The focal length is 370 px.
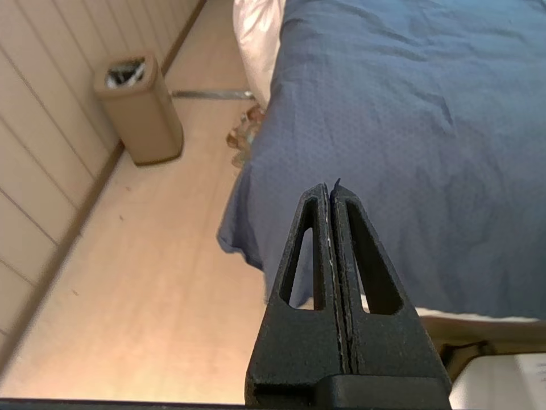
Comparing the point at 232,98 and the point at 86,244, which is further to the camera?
the point at 232,98

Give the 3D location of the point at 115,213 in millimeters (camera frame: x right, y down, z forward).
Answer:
(-514, 28, 1251)

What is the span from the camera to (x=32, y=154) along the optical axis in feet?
3.47

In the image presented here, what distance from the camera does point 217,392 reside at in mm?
890

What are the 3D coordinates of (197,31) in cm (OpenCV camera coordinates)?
(-37.7, -87.8, 191.0)

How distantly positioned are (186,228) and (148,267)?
0.527 feet

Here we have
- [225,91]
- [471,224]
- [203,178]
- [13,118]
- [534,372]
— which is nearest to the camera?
[471,224]

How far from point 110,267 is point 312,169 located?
93.8 cm

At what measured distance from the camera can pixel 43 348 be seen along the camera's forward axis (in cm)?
102.5

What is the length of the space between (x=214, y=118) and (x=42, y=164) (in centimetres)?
60.0

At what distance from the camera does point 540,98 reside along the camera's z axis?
0.37 m

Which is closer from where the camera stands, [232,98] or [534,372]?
[534,372]

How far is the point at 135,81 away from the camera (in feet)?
3.95

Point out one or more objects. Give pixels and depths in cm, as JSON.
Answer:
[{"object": "bin", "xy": [139, 107], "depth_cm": 122.1}]

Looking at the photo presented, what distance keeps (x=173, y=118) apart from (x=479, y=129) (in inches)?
44.59

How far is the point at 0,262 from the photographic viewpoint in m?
0.99

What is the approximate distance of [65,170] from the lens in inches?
46.29

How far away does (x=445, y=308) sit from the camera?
0.48 metres
